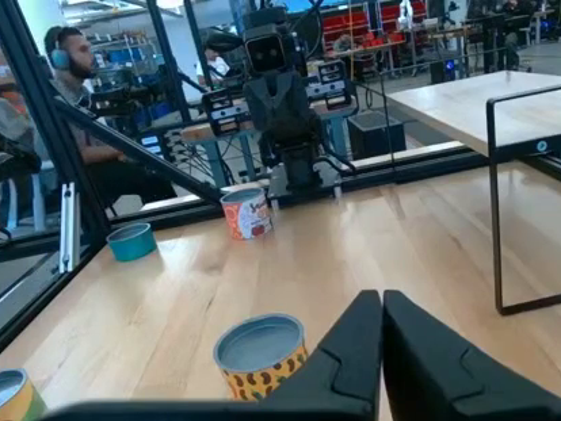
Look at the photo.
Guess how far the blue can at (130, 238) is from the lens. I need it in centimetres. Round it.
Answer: 64
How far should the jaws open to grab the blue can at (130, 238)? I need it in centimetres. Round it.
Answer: 6
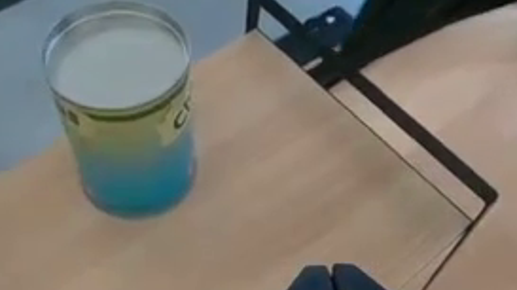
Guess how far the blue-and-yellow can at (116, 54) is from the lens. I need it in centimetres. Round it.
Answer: 29
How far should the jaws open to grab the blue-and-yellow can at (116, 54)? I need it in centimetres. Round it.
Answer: 6
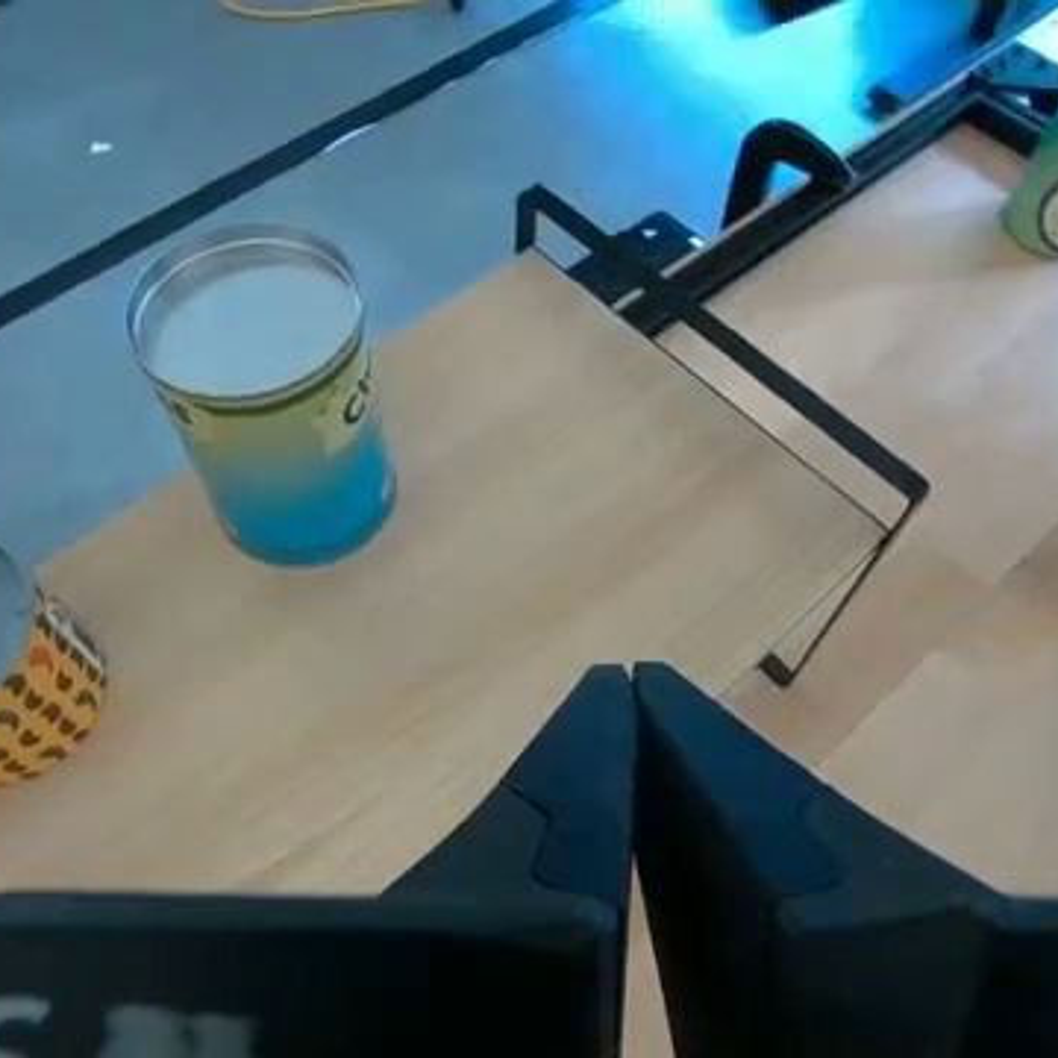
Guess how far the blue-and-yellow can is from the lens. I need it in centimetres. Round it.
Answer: 28
